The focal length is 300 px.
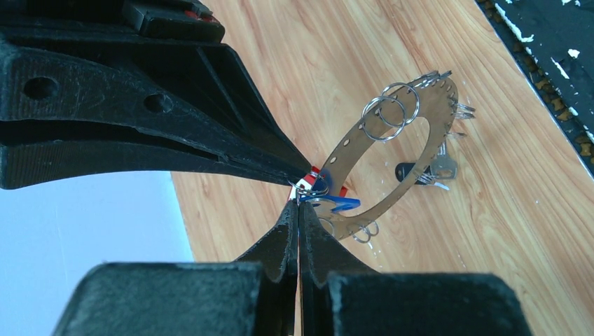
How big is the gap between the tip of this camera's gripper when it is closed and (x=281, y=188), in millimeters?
323

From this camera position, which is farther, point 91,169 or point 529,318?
point 529,318

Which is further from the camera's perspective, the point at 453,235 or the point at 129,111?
the point at 453,235

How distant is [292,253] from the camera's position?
0.086 metres

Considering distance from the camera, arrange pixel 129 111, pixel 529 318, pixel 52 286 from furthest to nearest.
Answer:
1. pixel 52 286
2. pixel 529 318
3. pixel 129 111

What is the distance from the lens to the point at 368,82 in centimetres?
34.8

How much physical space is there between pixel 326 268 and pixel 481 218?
0.257 meters

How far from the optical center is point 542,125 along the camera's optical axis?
23.9cm

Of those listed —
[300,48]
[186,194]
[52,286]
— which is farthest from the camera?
[186,194]

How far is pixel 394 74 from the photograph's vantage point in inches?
12.77

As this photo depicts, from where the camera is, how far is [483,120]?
26.8cm

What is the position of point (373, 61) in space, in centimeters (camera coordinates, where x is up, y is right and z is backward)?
(12.4, 8.0, -34.1)

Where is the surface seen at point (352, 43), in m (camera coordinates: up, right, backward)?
(0.151, 0.060, -0.358)

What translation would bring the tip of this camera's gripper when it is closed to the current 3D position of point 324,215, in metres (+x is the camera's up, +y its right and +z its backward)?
(-0.007, 0.014, -0.021)

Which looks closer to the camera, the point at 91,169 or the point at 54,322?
the point at 91,169

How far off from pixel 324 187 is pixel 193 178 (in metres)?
0.583

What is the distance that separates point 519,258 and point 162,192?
2.436ft

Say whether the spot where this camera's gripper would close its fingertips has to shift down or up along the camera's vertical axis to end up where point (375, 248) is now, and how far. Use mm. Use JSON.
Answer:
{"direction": "down", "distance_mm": 75}

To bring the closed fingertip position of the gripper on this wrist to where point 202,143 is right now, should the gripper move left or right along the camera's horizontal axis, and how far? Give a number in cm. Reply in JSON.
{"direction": "left", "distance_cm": 4.0}

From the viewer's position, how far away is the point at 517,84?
24.8 centimetres

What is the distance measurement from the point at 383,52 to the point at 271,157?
0.814ft

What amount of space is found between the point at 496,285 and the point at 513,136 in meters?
0.273

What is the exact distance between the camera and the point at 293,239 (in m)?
0.097

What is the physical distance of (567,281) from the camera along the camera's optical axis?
0.235m

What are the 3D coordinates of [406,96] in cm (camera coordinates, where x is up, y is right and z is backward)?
(3.8, 5.3, -15.5)

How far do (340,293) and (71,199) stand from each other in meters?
0.783

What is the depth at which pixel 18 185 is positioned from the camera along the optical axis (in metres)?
0.100
